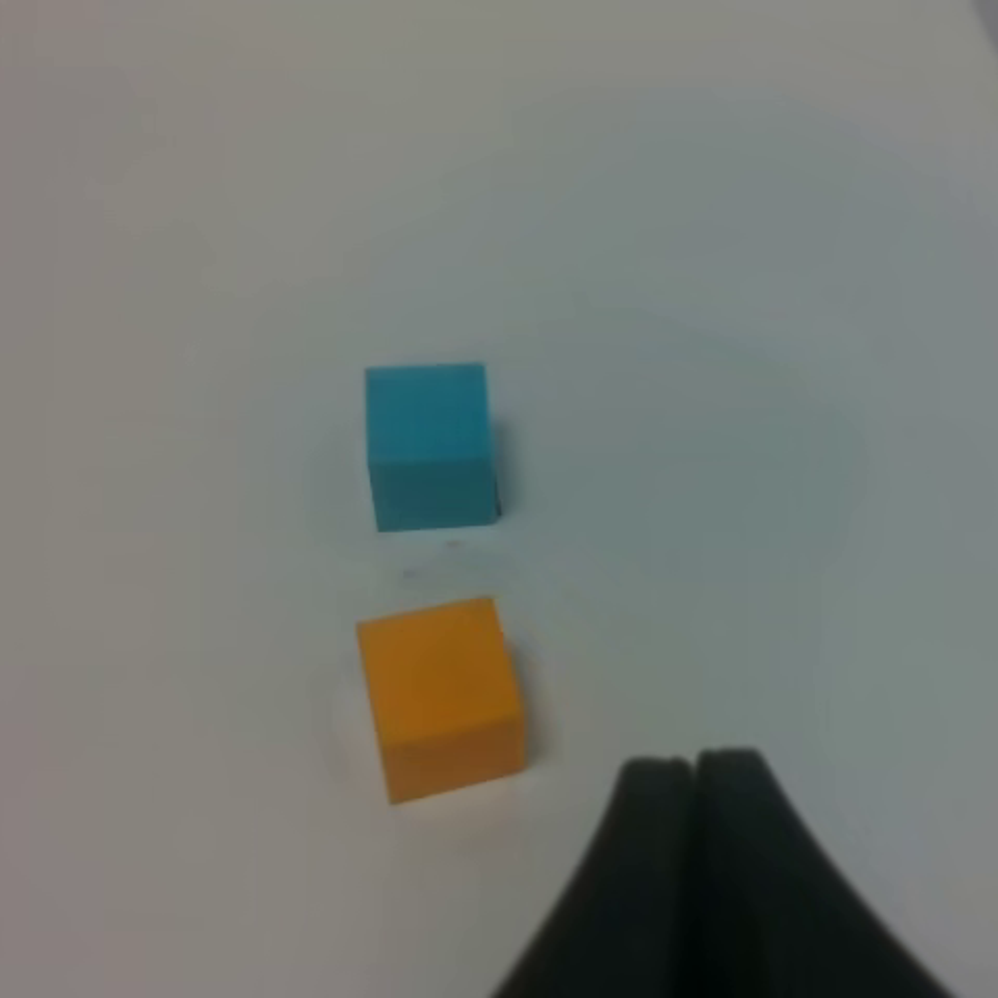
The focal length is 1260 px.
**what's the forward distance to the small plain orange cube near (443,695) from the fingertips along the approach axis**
208 mm

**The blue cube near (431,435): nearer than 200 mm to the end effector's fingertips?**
no

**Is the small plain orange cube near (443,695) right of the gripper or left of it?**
left

